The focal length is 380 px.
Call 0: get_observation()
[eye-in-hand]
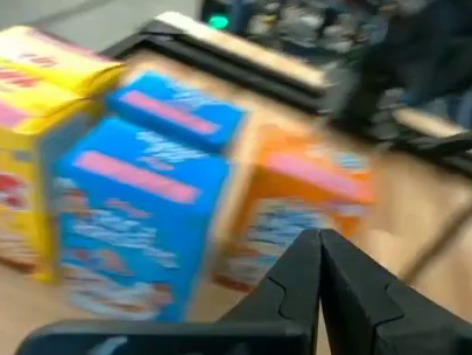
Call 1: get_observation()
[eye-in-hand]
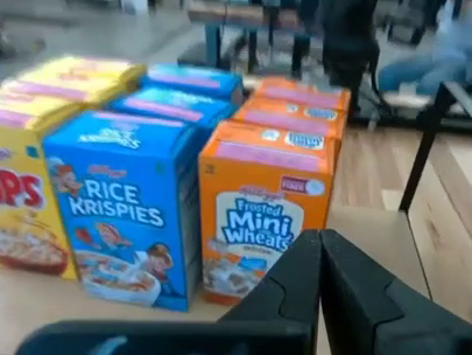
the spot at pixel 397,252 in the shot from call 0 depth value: 16.5 inches.
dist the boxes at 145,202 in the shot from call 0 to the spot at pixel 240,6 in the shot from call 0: 62.3 inches.
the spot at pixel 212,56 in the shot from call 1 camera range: 67.5 inches.
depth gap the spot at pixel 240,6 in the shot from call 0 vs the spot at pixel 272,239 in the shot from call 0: 52.9 inches.
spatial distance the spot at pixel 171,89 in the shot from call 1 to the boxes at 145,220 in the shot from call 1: 4.5 inches.
